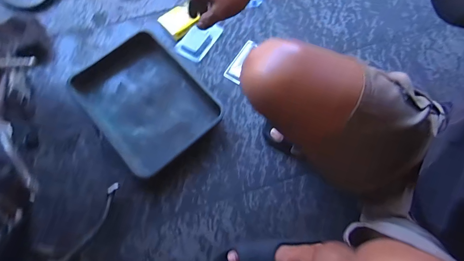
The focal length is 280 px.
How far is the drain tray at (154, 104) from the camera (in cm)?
75.9
